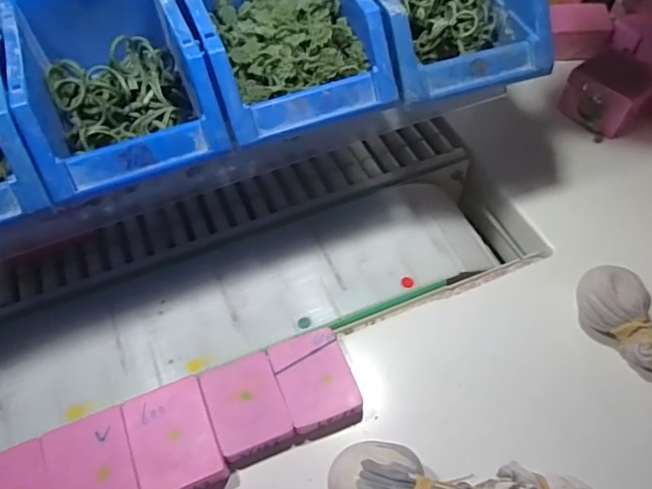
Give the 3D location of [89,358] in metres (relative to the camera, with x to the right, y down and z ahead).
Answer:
(-0.190, 0.093, 0.415)

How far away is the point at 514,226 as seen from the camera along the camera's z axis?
19.62 inches

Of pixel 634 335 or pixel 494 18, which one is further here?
pixel 494 18

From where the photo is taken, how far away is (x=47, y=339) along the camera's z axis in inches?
17.01

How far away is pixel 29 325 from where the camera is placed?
1.461ft

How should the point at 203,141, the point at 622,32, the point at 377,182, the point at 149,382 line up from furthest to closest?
the point at 622,32 > the point at 377,182 > the point at 149,382 > the point at 203,141

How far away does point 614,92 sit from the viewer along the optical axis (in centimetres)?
52.8

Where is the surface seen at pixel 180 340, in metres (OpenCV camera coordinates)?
(-0.119, 0.079, 0.420)

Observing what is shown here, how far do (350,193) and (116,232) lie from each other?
0.750 ft

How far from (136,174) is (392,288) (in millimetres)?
221

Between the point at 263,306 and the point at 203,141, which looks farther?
the point at 263,306

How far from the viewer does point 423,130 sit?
0.562 metres

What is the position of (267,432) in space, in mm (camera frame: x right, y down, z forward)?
(-42, 135, 365)

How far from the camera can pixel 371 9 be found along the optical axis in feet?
1.230

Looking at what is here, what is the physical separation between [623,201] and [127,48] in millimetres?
456

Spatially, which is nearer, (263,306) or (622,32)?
(263,306)

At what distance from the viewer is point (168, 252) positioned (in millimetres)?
487

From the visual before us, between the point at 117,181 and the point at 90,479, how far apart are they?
0.203 meters

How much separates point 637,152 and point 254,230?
1.286ft

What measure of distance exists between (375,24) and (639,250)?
30.9 centimetres

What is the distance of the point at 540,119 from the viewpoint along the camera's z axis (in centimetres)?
56.7

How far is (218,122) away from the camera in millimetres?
357

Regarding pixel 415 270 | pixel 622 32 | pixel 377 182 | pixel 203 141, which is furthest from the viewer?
pixel 622 32
